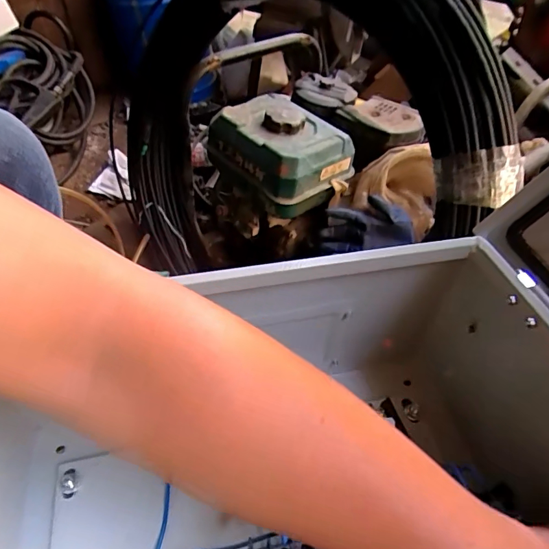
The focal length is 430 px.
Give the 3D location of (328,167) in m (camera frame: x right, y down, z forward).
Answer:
(0.093, -0.185, 0.751)

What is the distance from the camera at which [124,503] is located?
0.360 meters

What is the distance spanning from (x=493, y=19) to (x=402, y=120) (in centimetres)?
193.9

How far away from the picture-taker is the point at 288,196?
720mm

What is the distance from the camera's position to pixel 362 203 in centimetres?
79.8

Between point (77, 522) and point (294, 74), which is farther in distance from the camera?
point (294, 74)

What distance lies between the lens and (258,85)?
132.6 centimetres

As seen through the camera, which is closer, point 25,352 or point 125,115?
point 25,352

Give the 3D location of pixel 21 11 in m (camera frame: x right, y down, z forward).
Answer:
(-0.709, -0.739, 1.180)

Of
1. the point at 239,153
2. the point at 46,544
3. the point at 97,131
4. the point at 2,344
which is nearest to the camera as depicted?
the point at 2,344

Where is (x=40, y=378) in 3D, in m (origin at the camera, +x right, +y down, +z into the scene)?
(-0.093, 0.041, 0.169)

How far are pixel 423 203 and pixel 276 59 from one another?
0.663 m

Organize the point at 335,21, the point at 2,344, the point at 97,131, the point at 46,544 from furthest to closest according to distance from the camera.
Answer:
1. the point at 97,131
2. the point at 335,21
3. the point at 46,544
4. the point at 2,344

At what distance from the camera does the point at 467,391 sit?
0.471m

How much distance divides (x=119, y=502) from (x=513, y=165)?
0.465 m

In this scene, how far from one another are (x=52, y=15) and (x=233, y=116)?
794mm

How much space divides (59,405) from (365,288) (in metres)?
0.269

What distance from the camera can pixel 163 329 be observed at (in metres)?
0.174

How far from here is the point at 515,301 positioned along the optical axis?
0.304 m

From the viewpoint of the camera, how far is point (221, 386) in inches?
7.05

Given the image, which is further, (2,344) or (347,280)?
(347,280)

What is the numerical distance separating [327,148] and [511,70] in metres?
0.485

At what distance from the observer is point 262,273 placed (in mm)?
307
